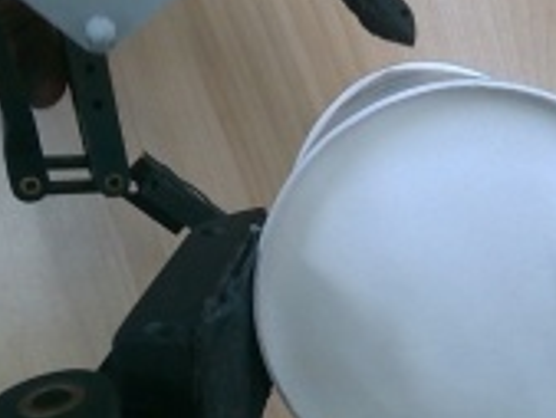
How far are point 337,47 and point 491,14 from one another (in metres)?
0.081

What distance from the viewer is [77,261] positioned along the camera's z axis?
1.215ft

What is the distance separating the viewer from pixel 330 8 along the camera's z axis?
1.202 ft

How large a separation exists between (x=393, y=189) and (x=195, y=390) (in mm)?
33

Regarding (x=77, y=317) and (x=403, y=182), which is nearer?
(x=403, y=182)

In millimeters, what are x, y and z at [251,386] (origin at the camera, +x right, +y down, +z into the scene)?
(-3, 22, 89)

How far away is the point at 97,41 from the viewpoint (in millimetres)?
148

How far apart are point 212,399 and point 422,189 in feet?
0.114

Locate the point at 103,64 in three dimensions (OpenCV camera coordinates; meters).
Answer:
(-0.048, -0.041, 0.215)

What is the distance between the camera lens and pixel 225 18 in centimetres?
37.3

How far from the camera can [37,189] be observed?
22.3 centimetres

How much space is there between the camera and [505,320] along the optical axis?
0.086 metres

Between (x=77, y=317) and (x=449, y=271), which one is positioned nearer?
(x=449, y=271)

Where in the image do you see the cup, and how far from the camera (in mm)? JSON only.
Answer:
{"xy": [475, 287], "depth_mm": 87}

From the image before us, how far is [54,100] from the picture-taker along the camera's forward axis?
232 mm

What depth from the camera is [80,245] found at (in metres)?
0.371

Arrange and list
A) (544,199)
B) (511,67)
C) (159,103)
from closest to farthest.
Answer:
1. (544,199)
2. (511,67)
3. (159,103)
